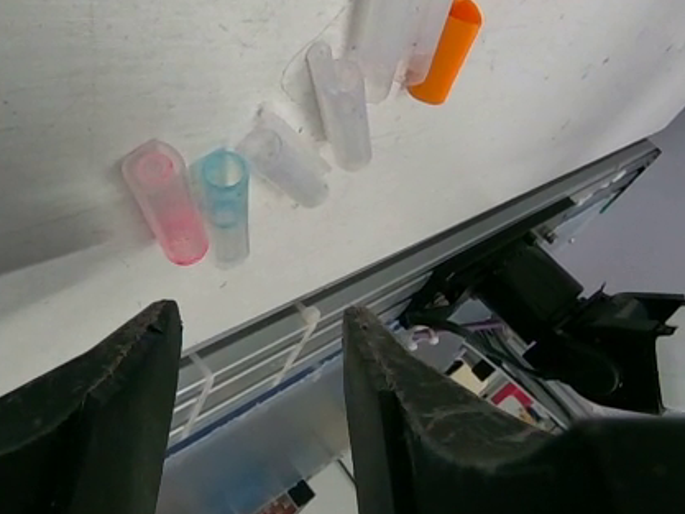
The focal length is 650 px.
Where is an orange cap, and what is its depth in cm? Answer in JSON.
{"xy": [464, 25], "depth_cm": 17.2}
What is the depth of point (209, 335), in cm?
24.8
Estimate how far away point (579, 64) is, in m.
0.294
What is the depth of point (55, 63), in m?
0.108
